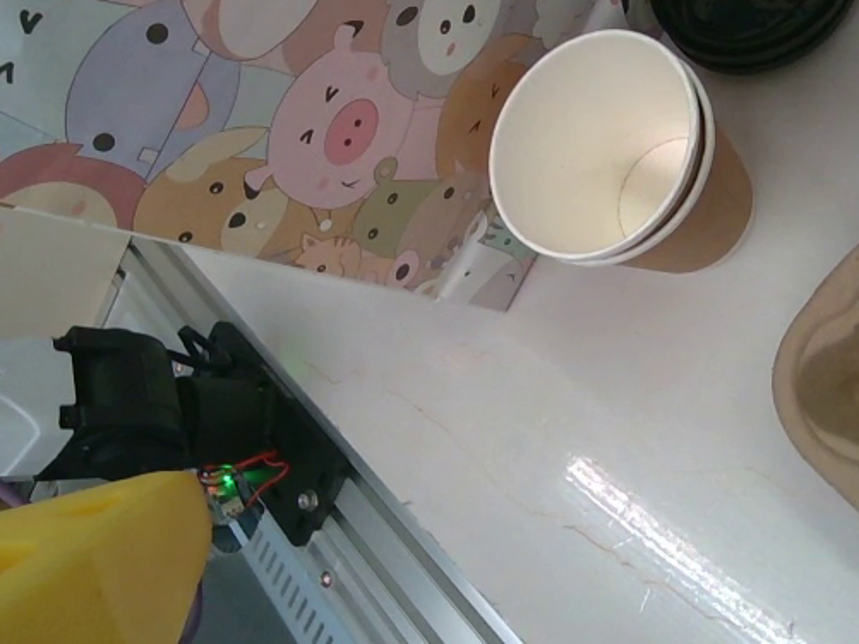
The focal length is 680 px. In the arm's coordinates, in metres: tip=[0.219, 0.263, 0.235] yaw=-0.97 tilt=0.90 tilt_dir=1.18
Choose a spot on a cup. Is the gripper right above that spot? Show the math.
Cup: pixel (614, 165)
Going straight down, the gripper lands at: (819, 465)
Error right in the picture ≈ -0.085 m
Error up in the picture ≈ 0.137 m
Picture right, in the arm's axes = (cos(yaw), sin(yaw)) = (cos(-0.97), sin(-0.97)) = (0.565, -0.825)
Picture up, in the arm's axes = (-sin(yaw), cos(yaw)) = (0.825, 0.565)
Move = error right × picture right + error up × picture up = -0.085 × (0.565, -0.825) + 0.137 × (0.825, 0.565) = (0.065, 0.148) m
Target = tip + move = (0.219, 0.263) + (0.065, 0.148) = (0.284, 0.411) m
Length of the move = √(0.065² + 0.148²) = 0.162 m
Lined up (within 0.02 m)? 0.162 ≥ 0.02, so no
